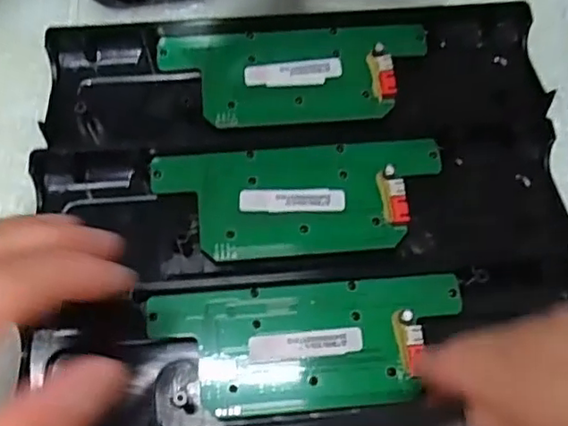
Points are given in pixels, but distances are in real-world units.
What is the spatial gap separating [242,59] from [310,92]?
39 millimetres

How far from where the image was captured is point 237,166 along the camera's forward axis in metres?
0.303

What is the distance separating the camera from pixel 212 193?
29.7 centimetres

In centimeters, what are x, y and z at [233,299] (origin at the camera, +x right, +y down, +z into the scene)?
(-2.2, 3.8, 27.8)

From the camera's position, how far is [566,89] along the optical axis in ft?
1.099

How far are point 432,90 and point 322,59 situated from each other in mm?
59

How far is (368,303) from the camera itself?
0.918 ft

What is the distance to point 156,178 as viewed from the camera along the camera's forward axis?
0.300m

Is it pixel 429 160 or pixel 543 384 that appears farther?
pixel 429 160

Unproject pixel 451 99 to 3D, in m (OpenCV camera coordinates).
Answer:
(0.085, -0.058, 0.323)

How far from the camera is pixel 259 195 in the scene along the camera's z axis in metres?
0.297

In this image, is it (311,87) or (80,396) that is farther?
(311,87)

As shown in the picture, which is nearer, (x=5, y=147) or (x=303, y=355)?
(x=303, y=355)

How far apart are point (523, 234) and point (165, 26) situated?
20.7 cm

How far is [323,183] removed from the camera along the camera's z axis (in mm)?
301

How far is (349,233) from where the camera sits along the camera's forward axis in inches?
11.48

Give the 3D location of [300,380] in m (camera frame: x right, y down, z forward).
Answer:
(0.007, 0.071, 0.265)

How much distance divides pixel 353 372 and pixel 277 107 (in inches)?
5.31

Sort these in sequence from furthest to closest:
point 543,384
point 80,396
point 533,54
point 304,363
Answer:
point 533,54 → point 304,363 → point 543,384 → point 80,396

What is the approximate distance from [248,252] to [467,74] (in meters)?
0.150

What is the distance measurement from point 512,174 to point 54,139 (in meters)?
0.224

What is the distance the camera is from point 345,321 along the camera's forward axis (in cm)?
27.7

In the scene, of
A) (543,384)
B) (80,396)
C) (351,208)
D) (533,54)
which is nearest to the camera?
(80,396)
